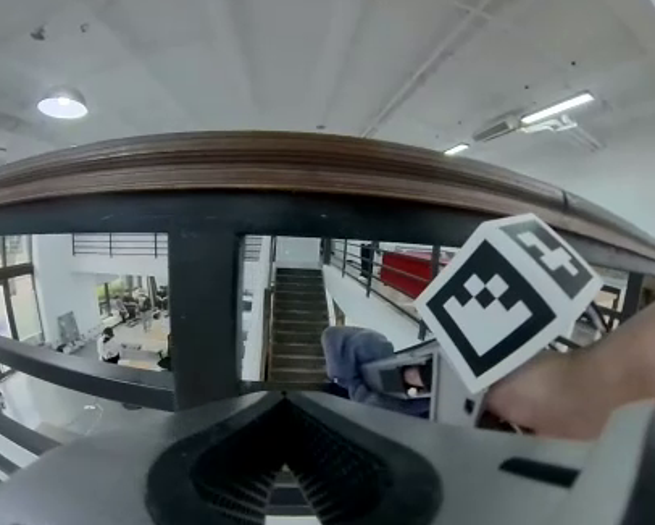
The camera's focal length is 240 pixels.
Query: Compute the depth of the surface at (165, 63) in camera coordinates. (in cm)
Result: The surface at (165, 63) sits about 271.2 centimeters away.
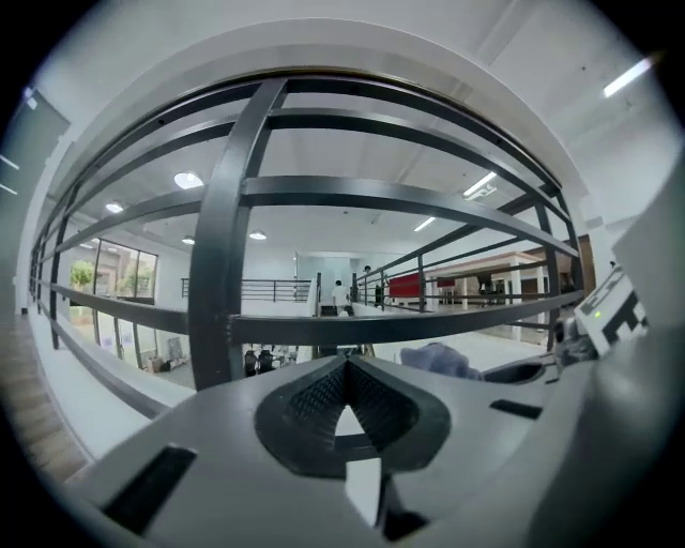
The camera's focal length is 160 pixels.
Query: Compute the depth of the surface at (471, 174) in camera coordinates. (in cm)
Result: The surface at (471, 174) sits about 316.9 centimeters away.
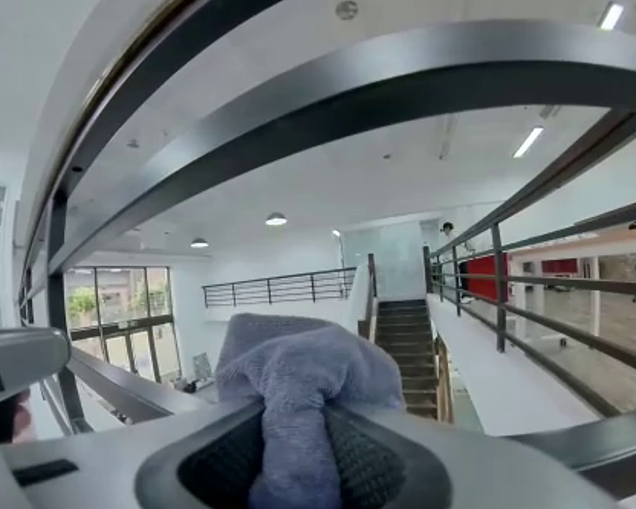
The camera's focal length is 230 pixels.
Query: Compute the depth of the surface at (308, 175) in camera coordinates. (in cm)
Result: The surface at (308, 175) sits about 627.2 centimeters away.
